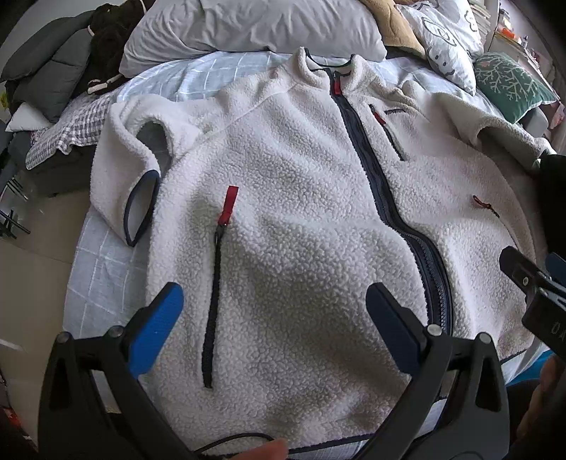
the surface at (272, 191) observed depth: 25cm
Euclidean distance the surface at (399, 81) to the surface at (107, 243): 68cm
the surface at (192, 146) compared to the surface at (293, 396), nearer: the surface at (293, 396)
